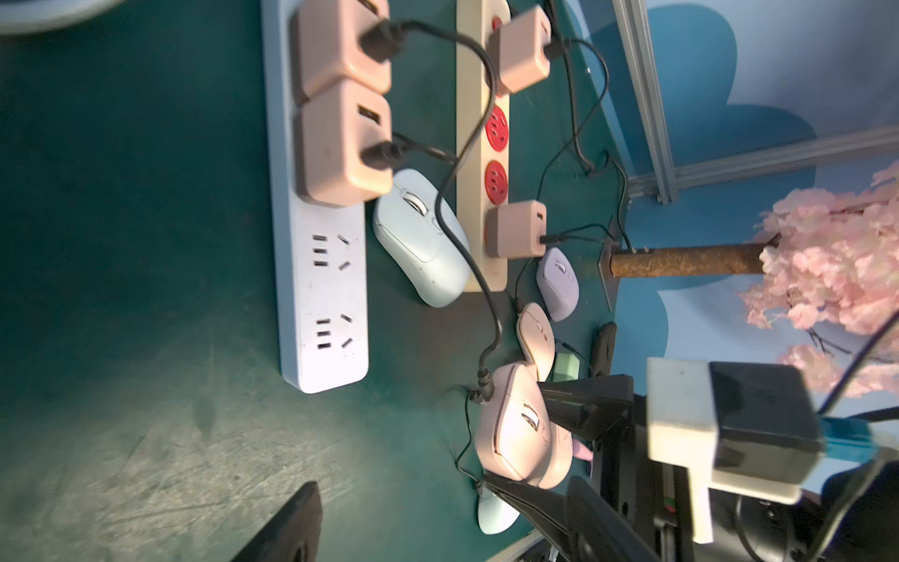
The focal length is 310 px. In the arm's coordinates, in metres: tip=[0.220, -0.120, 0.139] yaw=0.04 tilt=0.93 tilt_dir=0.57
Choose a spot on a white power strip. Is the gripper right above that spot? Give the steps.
White power strip: pixel (320, 235)
Spot straight below the gripper: (274, 394)
Error right in the image ≈ 0.014 m
Error up in the image ≈ 0.081 m
Image right, in the arm's axes = (cos(yaw), sin(yaw)) = (cos(0.04), sin(0.04)) = (0.999, 0.040)
Image up, in the arm's axes = (-sin(yaw), cos(yaw)) = (-0.040, 0.999)
Move = error right × image right + error up × image up = 0.014 × (0.999, 0.040) + 0.081 × (-0.040, 0.999) = (0.011, 0.081) m
Target = tip + move = (0.220, -0.120) + (0.011, 0.081) = (0.231, -0.039) m
Distance to move = √(0.011² + 0.081²) = 0.082 m
Lined up (within 0.02 m)? 0.082 ≥ 0.02, so no
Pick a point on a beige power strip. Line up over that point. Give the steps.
Beige power strip: pixel (469, 108)
Spot straight below the gripper: (274, 394)
Error right in the image ≈ 0.157 m
Error up in the image ≈ 0.200 m
Image right, in the arm's axes = (cos(yaw), sin(yaw)) = (cos(0.04), sin(0.04)) = (0.999, 0.040)
Image up, in the arm's axes = (-sin(yaw), cos(yaw)) = (-0.040, 0.999)
Move = error right × image right + error up × image up = 0.157 × (0.999, 0.040) + 0.200 × (-0.040, 0.999) = (0.149, 0.206) m
Target = tip + move = (0.220, -0.120) + (0.149, 0.206) = (0.369, 0.086) m
Distance to move = √(0.149² + 0.206²) = 0.254 m
Already lined up (within 0.02 m)? 0.254 ≥ 0.02, so no
